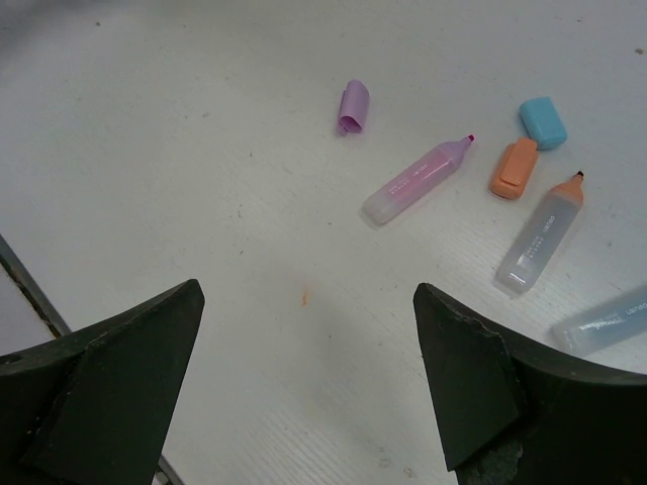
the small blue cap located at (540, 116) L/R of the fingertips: right
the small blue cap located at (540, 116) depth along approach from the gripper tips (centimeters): 18.4
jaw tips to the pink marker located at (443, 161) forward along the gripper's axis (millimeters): 159
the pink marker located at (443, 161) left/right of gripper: right
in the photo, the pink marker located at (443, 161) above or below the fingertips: above
